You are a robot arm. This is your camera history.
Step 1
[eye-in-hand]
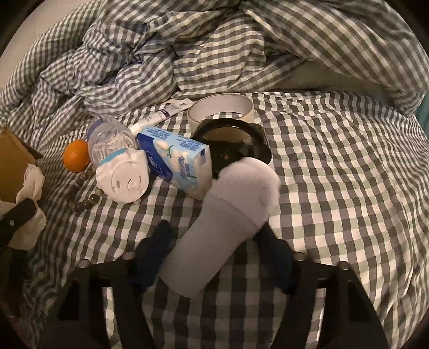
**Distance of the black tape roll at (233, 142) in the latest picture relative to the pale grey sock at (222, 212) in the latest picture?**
6.6 cm or so.

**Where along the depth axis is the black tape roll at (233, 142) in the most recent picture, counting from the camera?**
I'd say 13.3 cm.

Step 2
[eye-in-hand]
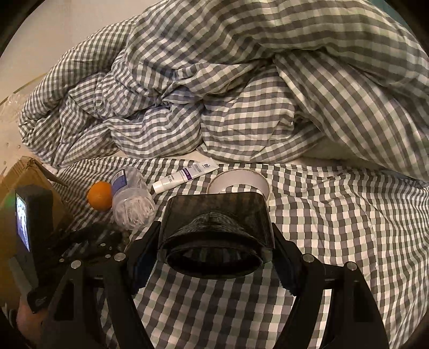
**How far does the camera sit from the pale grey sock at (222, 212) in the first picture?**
The depth is 9.0 cm.

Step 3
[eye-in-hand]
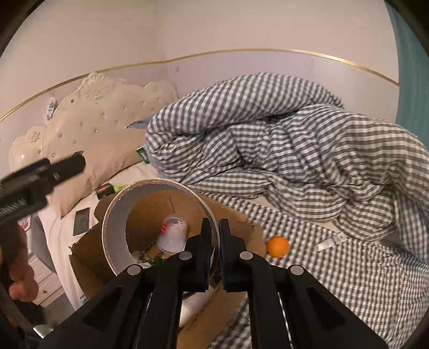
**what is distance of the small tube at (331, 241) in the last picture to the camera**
Roughly 34.4 cm.

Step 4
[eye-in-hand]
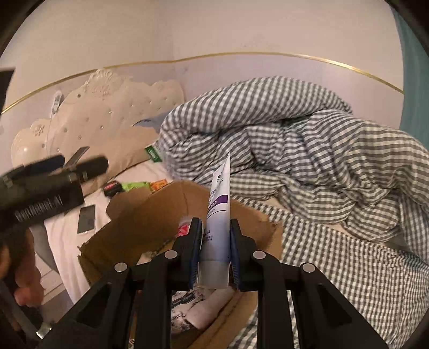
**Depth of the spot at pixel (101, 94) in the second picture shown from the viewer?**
That's 31.8 cm.

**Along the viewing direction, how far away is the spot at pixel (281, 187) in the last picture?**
I'd say 47.6 cm.

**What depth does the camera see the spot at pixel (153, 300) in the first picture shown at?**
Around 9.2 cm.

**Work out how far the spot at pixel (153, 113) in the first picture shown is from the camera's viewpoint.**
Approximately 26.3 cm.

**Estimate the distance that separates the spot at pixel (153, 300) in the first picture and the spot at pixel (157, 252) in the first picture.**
About 5.2 cm apart.

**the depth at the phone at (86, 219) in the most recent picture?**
44.5 cm or so.

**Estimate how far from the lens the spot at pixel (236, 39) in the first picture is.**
19.0 cm from the camera.

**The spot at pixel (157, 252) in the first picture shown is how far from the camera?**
8.2 cm or so.

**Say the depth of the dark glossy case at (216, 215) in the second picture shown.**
8.9 cm or so.

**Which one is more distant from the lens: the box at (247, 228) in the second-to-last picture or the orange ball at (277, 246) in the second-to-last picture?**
The orange ball is the more distant one.

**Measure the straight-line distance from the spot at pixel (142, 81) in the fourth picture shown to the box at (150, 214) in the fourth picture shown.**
Just about 132.6 cm.

